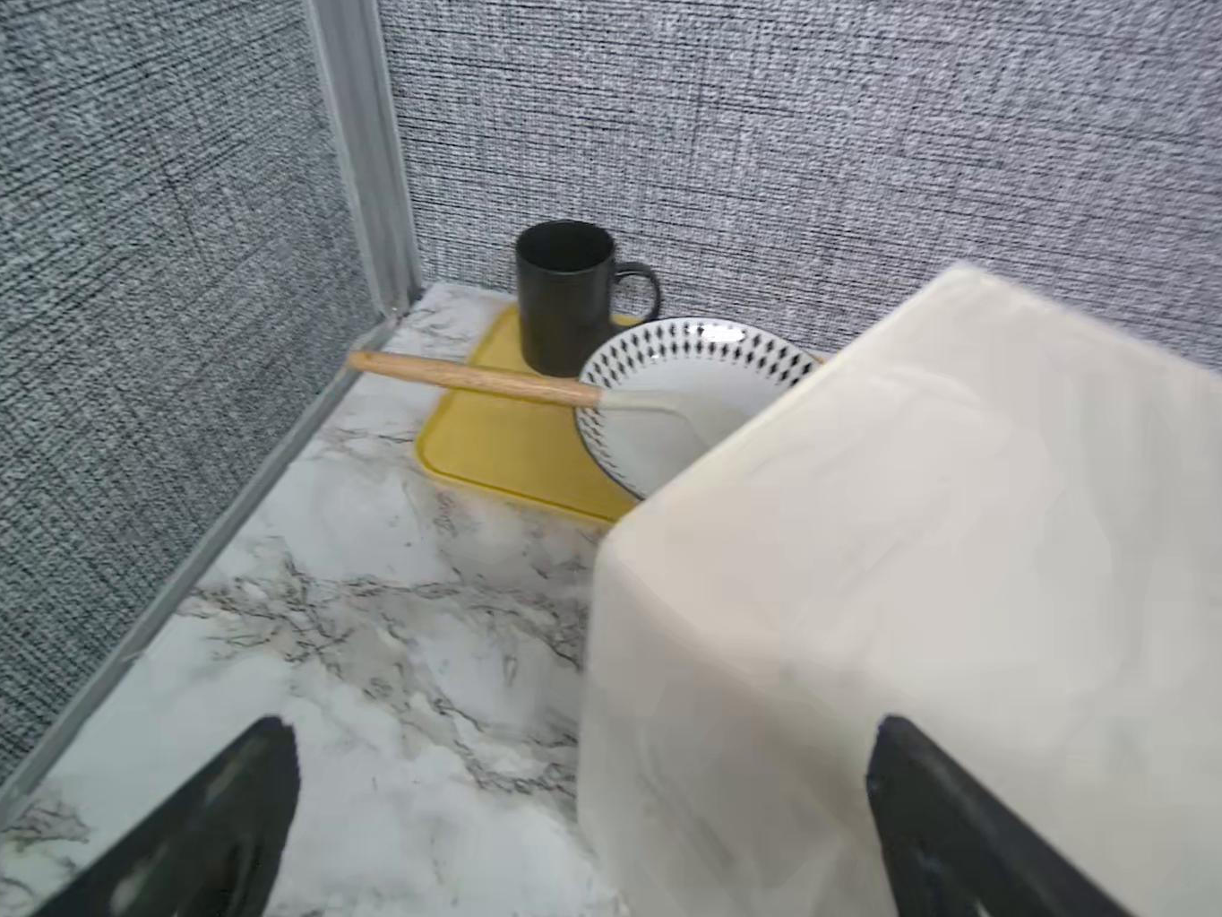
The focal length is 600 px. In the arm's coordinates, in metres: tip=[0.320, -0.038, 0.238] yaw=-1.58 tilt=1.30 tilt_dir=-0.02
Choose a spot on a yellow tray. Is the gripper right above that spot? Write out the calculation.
Yellow tray: at (505, 447)
Spot straight below the gripper: (568, 754)
Error right in the picture ≈ -0.038 m
Error up in the picture ≈ 0.272 m
Picture right, in the arm's axes = (cos(yaw), sin(yaw)) = (cos(-1.58), sin(-1.58)) = (-0.009, -1.000)
Picture up, in the arm's axes = (-sin(yaw), cos(yaw)) = (1.000, -0.009)
Move = error right · picture right + error up · picture up = -0.038 · (-0.009, -1.000) + 0.272 · (1.000, -0.009) = (0.272, 0.036) m
Goal = tip + move = (0.320, -0.038) + (0.272, 0.036) = (0.592, -0.002) m
Distance to move = √(0.272² + 0.036²) = 0.274 m
Lined up (within 0.02 m)? 0.274 ≥ 0.02, so no
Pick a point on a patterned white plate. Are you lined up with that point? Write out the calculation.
Patterned white plate: at (726, 361)
Spot straight below the gripper: (568, 754)
Error right in the picture ≈ 0.136 m
Error up in the picture ≈ 0.345 m
Picture right, in the arm's axes = (cos(yaw), sin(yaw)) = (cos(-1.58), sin(-1.58)) = (-0.009, -1.000)
Picture up, in the arm's axes = (-sin(yaw), cos(yaw)) = (1.000, -0.009)
Move = error right · picture right + error up · picture up = 0.136 · (-0.009, -1.000) + 0.345 · (1.000, -0.009) = (0.344, -0.139) m
Goal = tip + move = (0.320, -0.038) + (0.344, -0.139) = (0.664, -0.177) m
Distance to move = √(0.344² + (-0.139)²) = 0.371 m
Lined up (within 0.02 m)? 0.371 ≥ 0.02, so no
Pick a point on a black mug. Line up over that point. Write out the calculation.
Black mug: at (559, 309)
Spot straight below the gripper: (568, 754)
Error right in the picture ≈ 0.000 m
Error up in the picture ≈ 0.346 m
Picture right, in the arm's axes = (cos(yaw), sin(yaw)) = (cos(-1.58), sin(-1.58)) = (-0.009, -1.000)
Picture up, in the arm's axes = (-sin(yaw), cos(yaw)) = (1.000, -0.009)
Move = error right · picture right + error up · picture up = 0.000 · (-0.009, -1.000) + 0.346 · (1.000, -0.009) = (0.346, -0.003) m
Goal = tip + move = (0.320, -0.038) + (0.346, -0.003) = (0.666, -0.041) m
Distance to move = √(0.346² + (-0.003)²) = 0.346 m
Lined up before the move (within 0.02 m)? 0.346 ≥ 0.02, so no
